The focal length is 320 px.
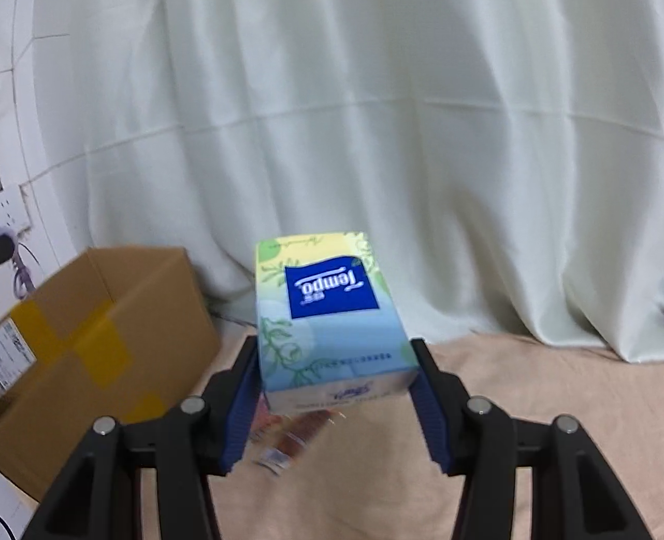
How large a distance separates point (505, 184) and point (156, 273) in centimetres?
35.6

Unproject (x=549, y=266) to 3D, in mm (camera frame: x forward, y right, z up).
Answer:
(293, 239, 2)

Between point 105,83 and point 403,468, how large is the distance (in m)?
0.526

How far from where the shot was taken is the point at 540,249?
0.280 meters

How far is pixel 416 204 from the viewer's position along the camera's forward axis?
34.1cm

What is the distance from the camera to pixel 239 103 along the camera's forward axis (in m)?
0.286

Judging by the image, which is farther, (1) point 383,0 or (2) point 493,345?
(2) point 493,345

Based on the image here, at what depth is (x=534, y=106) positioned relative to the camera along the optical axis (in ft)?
0.708

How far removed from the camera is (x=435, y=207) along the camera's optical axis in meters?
0.318

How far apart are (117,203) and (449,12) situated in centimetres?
45.0

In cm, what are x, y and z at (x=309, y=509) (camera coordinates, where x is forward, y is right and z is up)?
(21.9, -2.0, -20.7)

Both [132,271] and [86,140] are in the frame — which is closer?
[86,140]

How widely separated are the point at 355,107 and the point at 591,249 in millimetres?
310

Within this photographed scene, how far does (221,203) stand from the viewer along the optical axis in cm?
34.7

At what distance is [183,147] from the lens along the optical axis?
0.324 m

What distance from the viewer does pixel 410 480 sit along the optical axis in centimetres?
23.3

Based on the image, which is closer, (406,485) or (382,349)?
(382,349)

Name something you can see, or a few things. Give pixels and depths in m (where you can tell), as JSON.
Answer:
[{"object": "beige cloth", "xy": [610, 415]}, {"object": "cardboard box", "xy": [91, 340], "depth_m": 0.216}, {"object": "Tempo tissue box", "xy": [329, 319], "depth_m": 0.109}, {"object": "white curtain", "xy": [386, 117], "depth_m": 0.302}]
